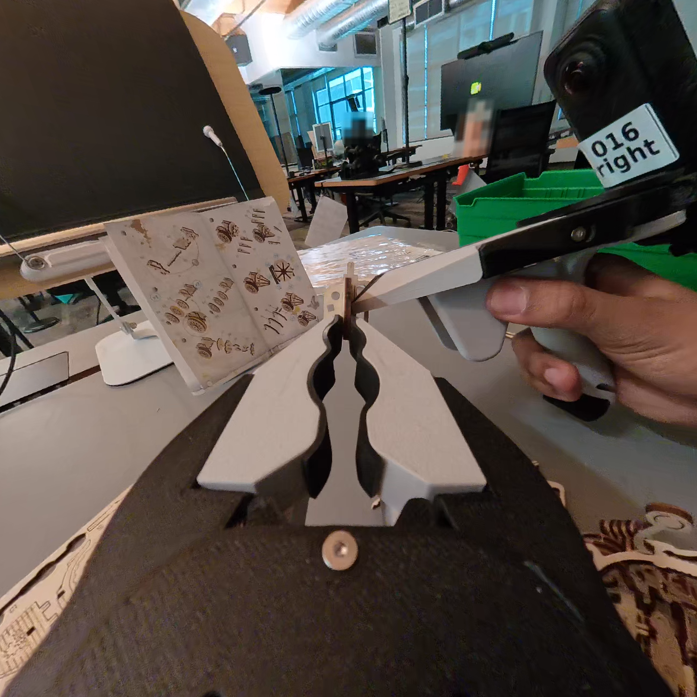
The range from the camera to pixel (664,425) is 0.200 m.
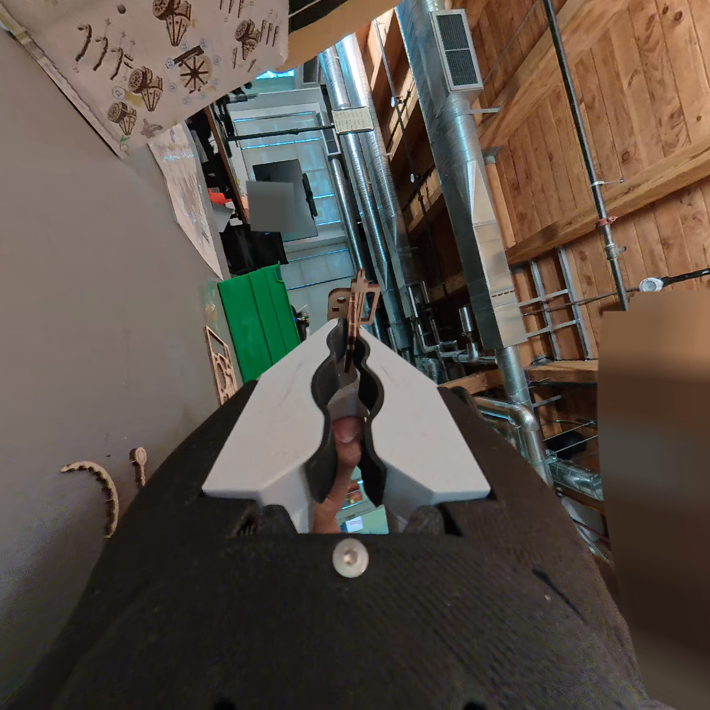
The range from the camera to pixel (183,271) is 0.318 m.
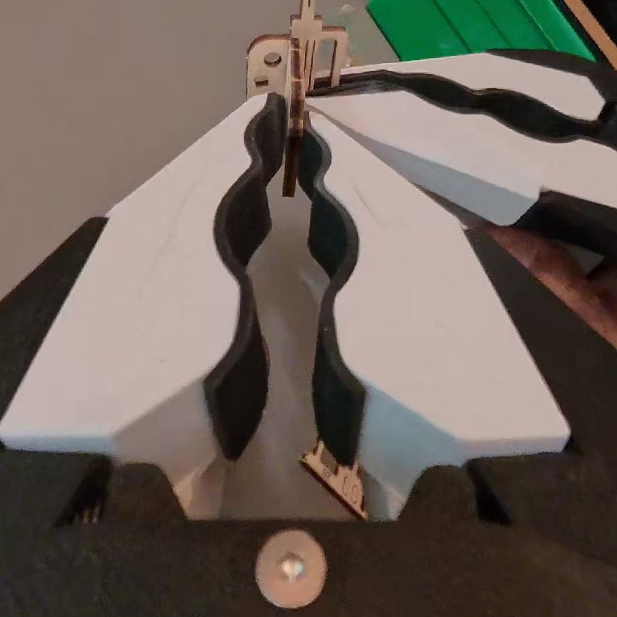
The range from the camera to pixel (231,475) is 0.191 m.
